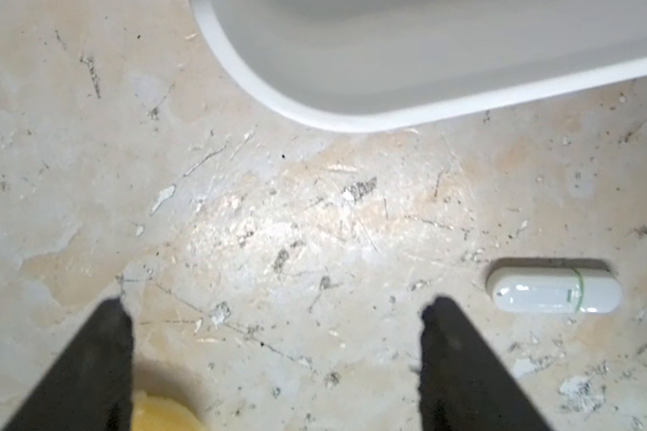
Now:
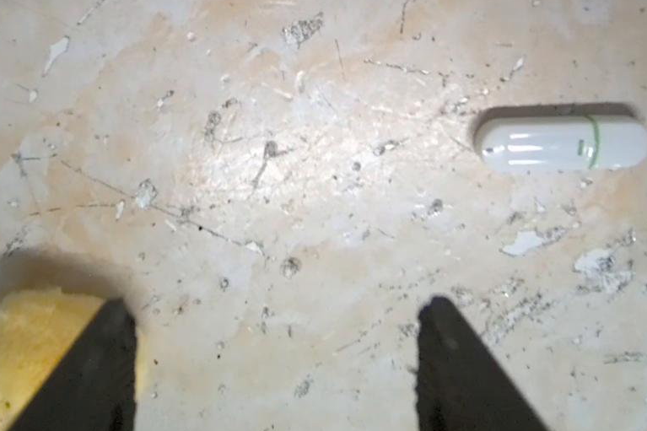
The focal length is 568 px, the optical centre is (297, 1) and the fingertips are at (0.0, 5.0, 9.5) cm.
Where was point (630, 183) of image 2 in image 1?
[605, 323]
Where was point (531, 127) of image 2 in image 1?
[531, 276]
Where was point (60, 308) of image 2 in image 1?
[148, 411]
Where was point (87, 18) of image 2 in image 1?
[192, 172]
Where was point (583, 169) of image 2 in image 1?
[569, 311]
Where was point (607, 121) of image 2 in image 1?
[589, 274]
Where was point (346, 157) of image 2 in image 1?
[384, 291]
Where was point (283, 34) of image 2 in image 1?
[344, 192]
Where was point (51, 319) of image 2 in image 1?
[142, 420]
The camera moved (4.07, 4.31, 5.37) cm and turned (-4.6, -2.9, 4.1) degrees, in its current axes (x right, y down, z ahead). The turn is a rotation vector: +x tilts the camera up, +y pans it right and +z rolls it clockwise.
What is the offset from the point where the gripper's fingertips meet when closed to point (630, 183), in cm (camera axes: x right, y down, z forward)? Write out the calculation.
Same point in image 1: (605, 323)
Lens distortion: small, but non-square pixels can throw off triangulation
Depth ≈ 20.3 cm
Right of the camera ≈ 11.9 cm
Down from the camera ≈ 6.1 cm
Offset = (right, down, depth) - fingertips = (11.9, 6.1, 20.3) - (0.0, 5.0, 9.5) = (11.9, 1.1, 10.8) cm
Would the fingertips close on that exact spot? no
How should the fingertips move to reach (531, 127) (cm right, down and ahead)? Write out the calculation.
Same point in image 1: (531, 276)
Lens distortion: small, but non-square pixels can throw off triangulation
Depth ≈ 18.9 cm
Right of the camera ≈ 7.8 cm
Down from the camera ≈ 3.9 cm
Offset = (right, down, depth) - fingertips = (7.8, 3.9, 18.9) - (0.0, 5.0, 9.5) = (7.8, -1.1, 9.4) cm
Would the fingertips close on that exact spot? no
